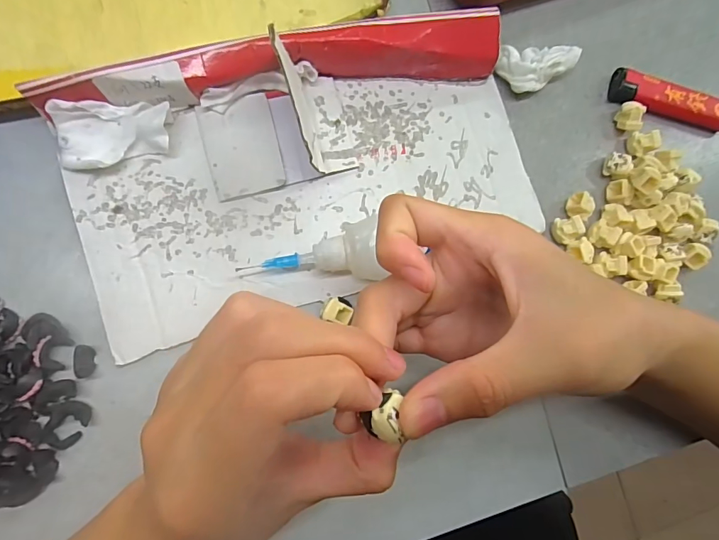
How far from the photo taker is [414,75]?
24.0cm

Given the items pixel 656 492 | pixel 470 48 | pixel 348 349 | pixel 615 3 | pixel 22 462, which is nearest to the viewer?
pixel 348 349

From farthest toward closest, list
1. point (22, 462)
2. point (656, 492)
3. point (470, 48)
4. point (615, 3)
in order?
point (656, 492) > point (615, 3) > point (470, 48) > point (22, 462)

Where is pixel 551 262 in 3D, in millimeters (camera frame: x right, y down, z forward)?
(69, -3, 154)

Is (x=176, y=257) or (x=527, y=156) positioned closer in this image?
(x=176, y=257)

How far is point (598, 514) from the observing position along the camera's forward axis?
1.100m

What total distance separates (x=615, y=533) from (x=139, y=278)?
4.315 feet

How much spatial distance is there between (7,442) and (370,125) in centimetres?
23.3

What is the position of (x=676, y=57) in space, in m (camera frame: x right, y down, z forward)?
(0.203, -0.136, 0.273)

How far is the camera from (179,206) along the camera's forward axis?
0.220 m

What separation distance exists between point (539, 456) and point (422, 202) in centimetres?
16.8

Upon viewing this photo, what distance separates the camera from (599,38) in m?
0.266

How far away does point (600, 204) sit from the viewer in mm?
251

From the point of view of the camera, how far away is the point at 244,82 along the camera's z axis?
21.7cm

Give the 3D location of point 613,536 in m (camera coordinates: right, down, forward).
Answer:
(0.638, 0.669, 1.076)

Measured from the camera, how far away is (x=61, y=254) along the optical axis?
21.1cm

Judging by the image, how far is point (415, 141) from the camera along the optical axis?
0.241 metres

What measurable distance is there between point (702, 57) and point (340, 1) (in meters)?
0.235

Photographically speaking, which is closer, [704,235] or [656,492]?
[704,235]

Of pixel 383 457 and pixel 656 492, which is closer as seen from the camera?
pixel 383 457

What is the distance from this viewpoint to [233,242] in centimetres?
22.2

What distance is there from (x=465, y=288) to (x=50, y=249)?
20.1cm

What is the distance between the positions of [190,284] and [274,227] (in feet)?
0.170
